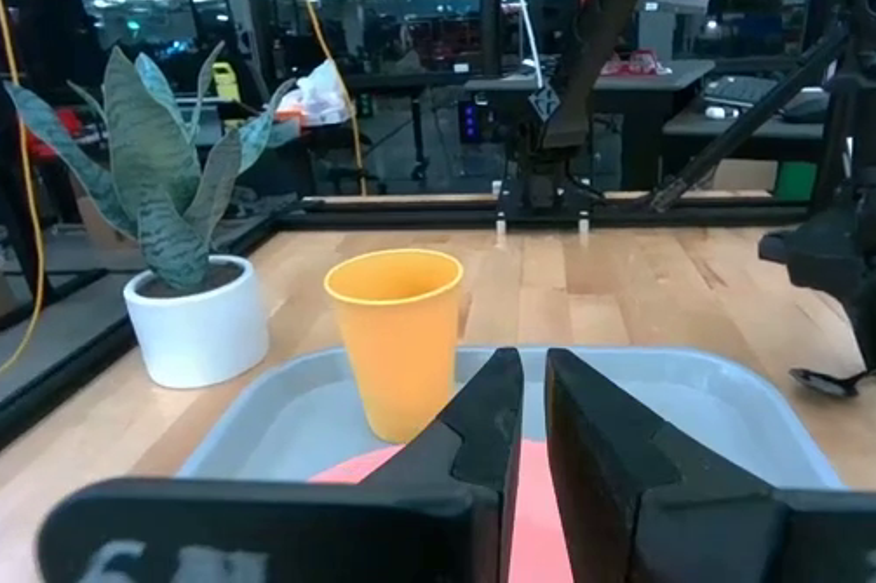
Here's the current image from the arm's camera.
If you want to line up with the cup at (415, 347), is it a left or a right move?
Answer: left
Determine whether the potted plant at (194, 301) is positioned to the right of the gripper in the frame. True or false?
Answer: False
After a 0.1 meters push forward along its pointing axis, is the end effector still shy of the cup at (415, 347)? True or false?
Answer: True
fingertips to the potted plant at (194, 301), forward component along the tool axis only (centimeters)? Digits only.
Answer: 28.1
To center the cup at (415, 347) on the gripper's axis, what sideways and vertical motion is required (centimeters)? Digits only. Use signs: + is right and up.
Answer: -4.9, -9.8
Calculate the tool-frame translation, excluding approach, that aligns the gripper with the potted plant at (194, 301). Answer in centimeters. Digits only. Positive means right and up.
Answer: -22.0, -10.2
